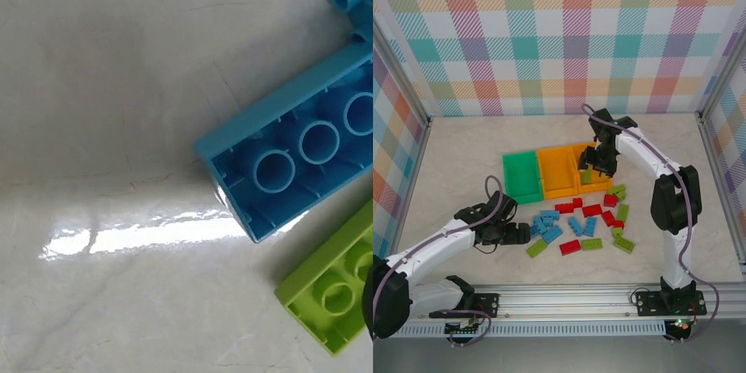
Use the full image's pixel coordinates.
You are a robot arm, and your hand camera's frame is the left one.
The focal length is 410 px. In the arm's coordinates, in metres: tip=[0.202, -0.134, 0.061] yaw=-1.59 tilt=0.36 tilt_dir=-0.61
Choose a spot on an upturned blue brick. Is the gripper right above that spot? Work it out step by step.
Upturned blue brick: pixel (315, 141)
Spot straight below the gripper: (146, 217)
Gap right in the picture ≈ 0.050 m
Gap up in the picture ≈ 0.028 m
Picture right, in the arm's axes = (cos(yaw), sin(yaw)) = (cos(-1.59), sin(-1.59)) = (-0.019, -1.000)
Picture up, in the arm's axes = (-sin(yaw), cos(yaw)) = (1.000, -0.019)
Move = gap right × picture right + gap up × picture up = 0.050 × (-0.019, -1.000) + 0.028 × (1.000, -0.019) = (0.027, -0.051) m
New position = tip + move = (0.202, -0.134) + (0.027, -0.051) = (0.229, -0.185) m
Distance to move = √(0.027² + (-0.051)²) = 0.058 m
Lined up (within 0.02 m)? 0.058 ≥ 0.02, so no
